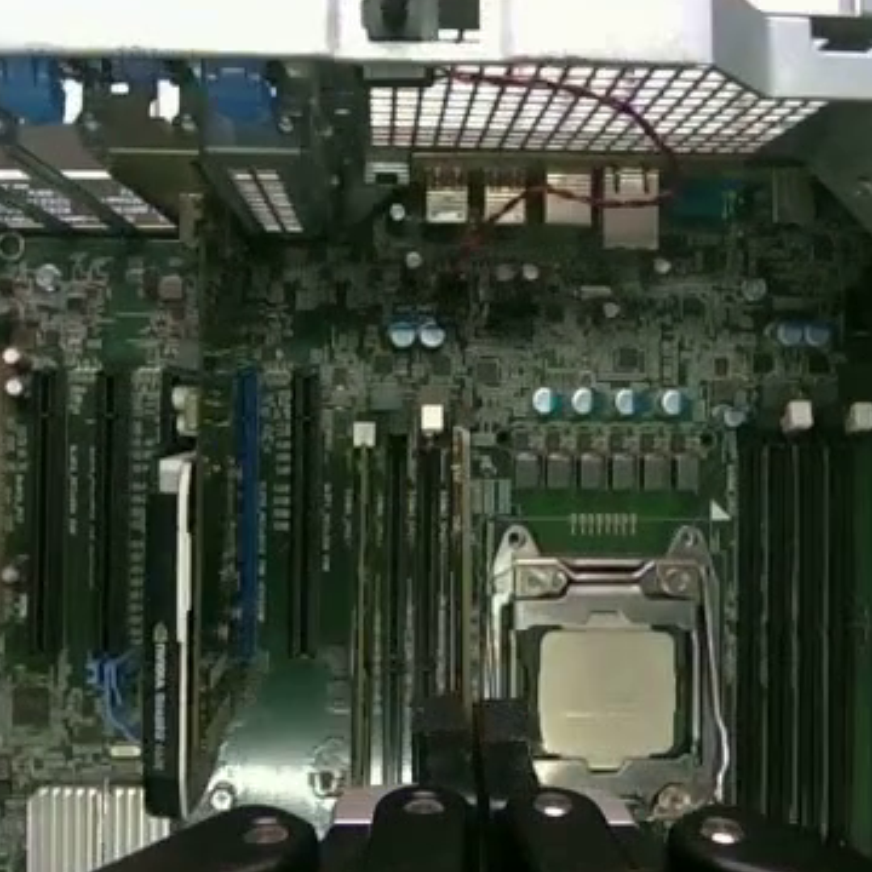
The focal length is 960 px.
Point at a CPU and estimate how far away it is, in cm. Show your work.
Pixel: (606, 693)
Edge pixels: (609, 628), (609, 769)
Size in the image = 769 - 628 = 141 px
True size ≈ 4.4 cm
Distance = focal length * true size / size in the image = 960 * 4.4 / 141 = 30.0 cm
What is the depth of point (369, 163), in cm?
28.4
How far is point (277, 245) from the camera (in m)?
0.311
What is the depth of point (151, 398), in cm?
30.7
